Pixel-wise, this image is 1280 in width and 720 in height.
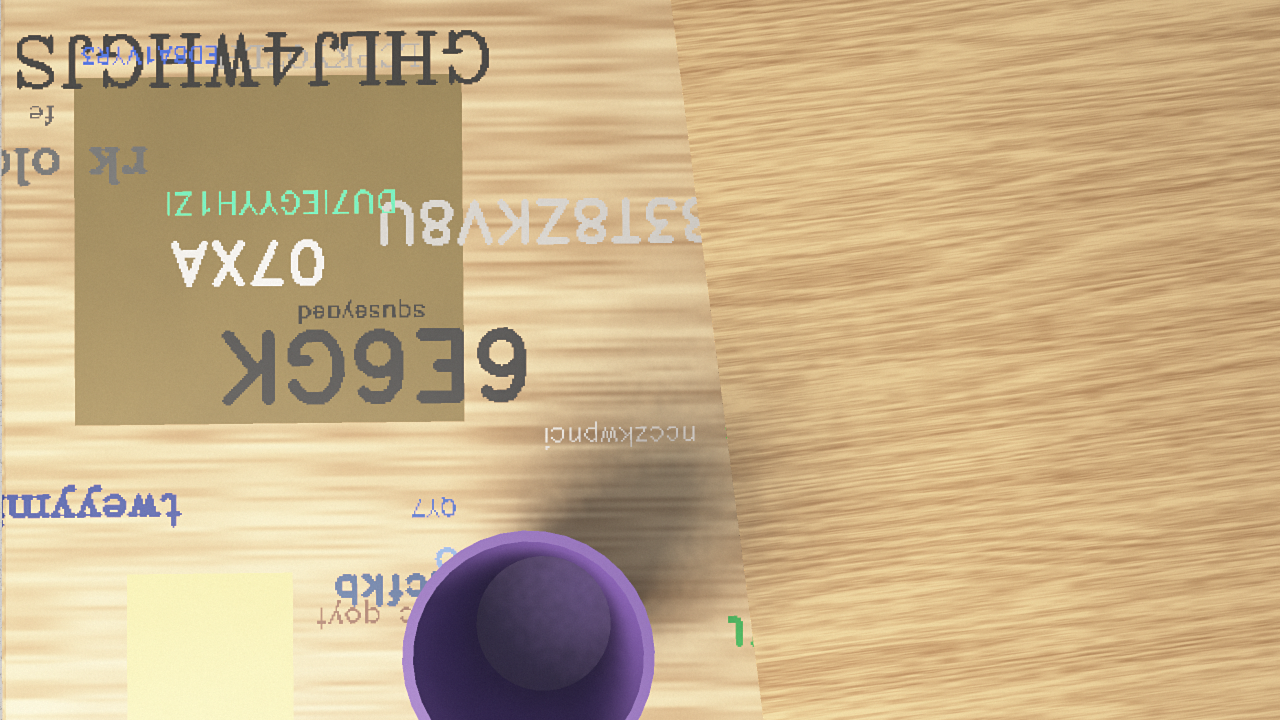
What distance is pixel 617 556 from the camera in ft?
1.828

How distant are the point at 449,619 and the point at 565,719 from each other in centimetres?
4.6

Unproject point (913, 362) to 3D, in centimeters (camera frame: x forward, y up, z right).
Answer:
(55.8, -0.1, 8.7)

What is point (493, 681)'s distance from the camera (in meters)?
0.542

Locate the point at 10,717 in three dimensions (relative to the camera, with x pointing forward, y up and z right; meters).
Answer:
(0.556, -0.114, -0.200)

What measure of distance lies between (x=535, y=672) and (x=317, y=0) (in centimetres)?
22.6

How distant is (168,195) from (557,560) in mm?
171

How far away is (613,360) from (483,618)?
0.092m

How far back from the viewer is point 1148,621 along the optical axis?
55.6 cm

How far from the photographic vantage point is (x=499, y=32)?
561mm

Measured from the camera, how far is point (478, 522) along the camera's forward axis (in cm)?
55.7

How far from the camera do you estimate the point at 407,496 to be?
1.829ft

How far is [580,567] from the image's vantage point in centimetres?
55.3

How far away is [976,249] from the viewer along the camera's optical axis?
0.559 meters

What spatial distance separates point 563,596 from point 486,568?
0.039 metres

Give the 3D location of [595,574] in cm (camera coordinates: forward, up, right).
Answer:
(52.7, -6.5, -1.3)

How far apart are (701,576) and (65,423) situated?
20.9 centimetres

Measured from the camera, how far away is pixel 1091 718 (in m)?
0.555
